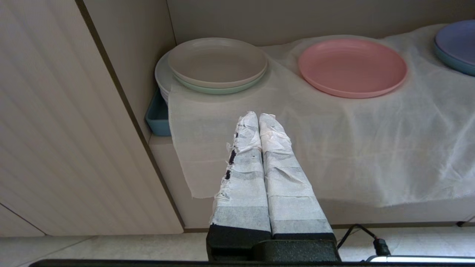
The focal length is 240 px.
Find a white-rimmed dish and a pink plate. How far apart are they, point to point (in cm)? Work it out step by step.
White-rimmed dish: at (213, 62), depth ≈ 52.1 cm
Pink plate: at (351, 68), depth ≈ 49.4 cm
Gap across the image ≈ 28.7 cm
Depth gap = 52.1 − 49.4 = 2.7 cm
Distance = √(gap across the image² + depth gap²) = √(28.7² + 2.7²) = 28.8 cm
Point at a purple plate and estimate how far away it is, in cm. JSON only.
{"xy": [455, 35], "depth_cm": 52.0}
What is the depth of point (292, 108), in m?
0.44
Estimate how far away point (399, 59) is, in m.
0.47
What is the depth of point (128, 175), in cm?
48.9
